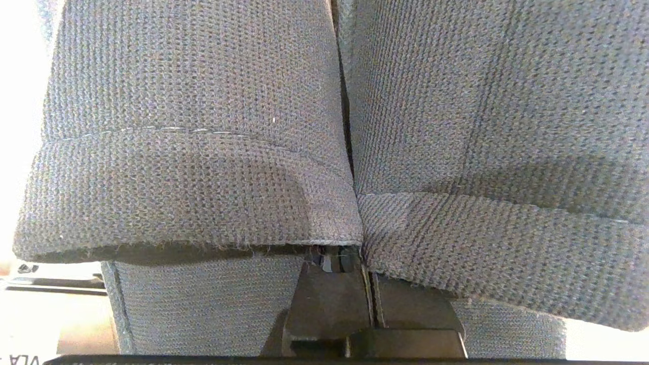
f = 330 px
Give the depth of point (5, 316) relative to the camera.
about 0.349 m
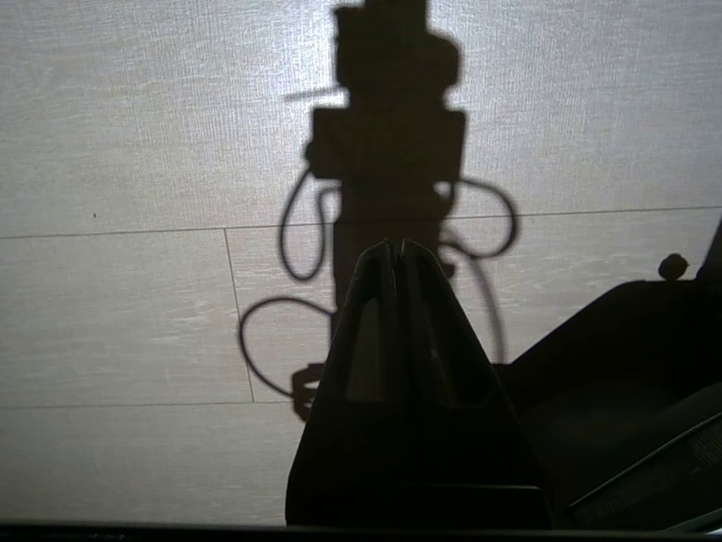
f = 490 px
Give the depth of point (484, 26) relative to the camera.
about 0.378 m
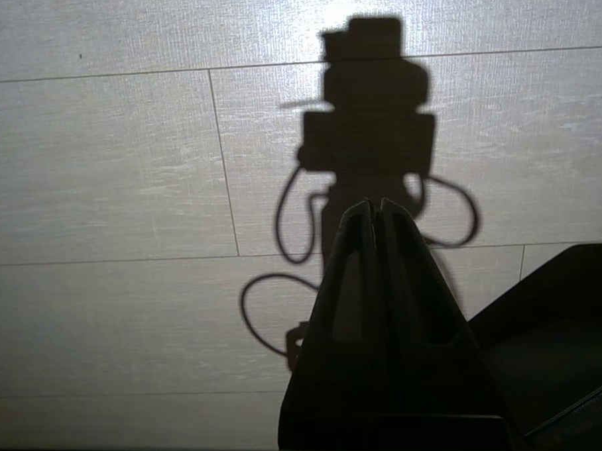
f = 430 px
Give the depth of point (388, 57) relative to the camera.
about 0.387 m
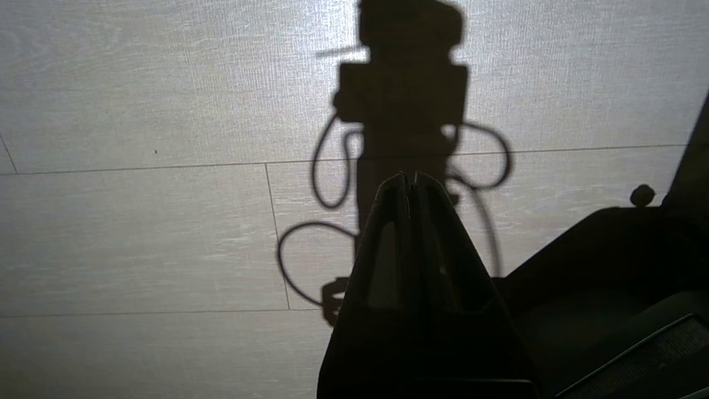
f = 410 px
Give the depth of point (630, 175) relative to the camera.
about 0.429 m
